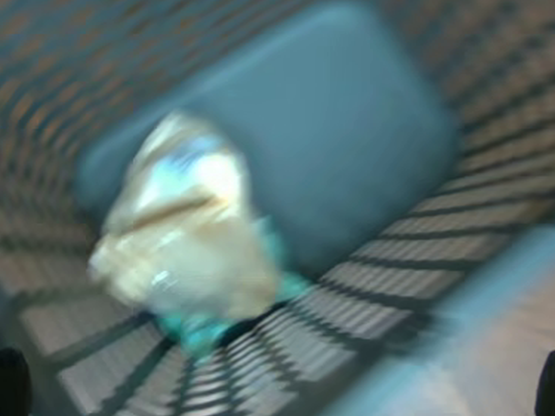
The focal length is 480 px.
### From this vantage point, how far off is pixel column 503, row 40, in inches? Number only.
15.1

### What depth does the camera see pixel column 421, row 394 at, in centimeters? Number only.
48.5

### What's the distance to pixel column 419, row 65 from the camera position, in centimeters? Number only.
49.8

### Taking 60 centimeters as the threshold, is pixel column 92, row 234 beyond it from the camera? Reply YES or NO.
NO

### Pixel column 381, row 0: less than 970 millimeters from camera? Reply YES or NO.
YES

